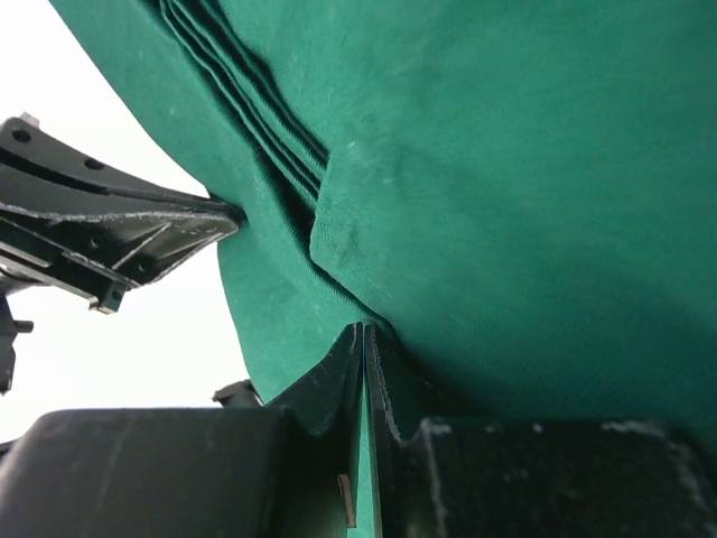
nearer the camera? the spot at column 194, row 327 or the spot at column 40, row 365
Tell me briefly. Answer: The spot at column 40, row 365 is closer to the camera.
nearer the camera? the spot at column 6, row 158 or the spot at column 55, row 295
Tell me briefly. Answer: The spot at column 6, row 158 is closer to the camera.
nearer the camera? the spot at column 120, row 260 or the spot at column 217, row 322
Tell me briefly. Answer: The spot at column 120, row 260 is closer to the camera.
The spot at column 217, row 322 to the spot at column 55, row 295, how far? Tell me briefly. Answer: roughly 289 mm
